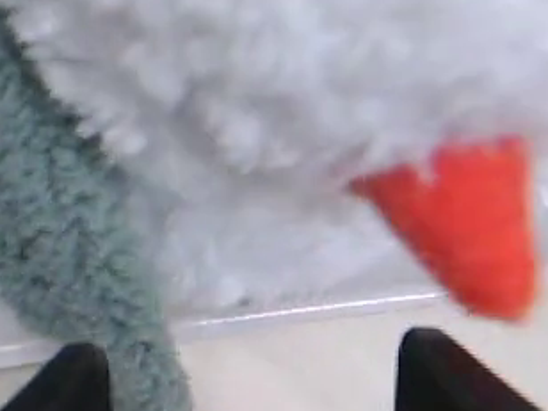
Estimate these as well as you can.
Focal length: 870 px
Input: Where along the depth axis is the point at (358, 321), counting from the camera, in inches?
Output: 11.2 inches
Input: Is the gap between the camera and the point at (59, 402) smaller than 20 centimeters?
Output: yes
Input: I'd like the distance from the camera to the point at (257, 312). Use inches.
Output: 10.8 inches
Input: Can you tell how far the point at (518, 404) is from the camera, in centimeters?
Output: 9.6 centimeters
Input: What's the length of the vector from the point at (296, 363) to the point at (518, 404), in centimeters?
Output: 18.5 centimeters
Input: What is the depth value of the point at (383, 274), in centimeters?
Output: 28.6 centimeters
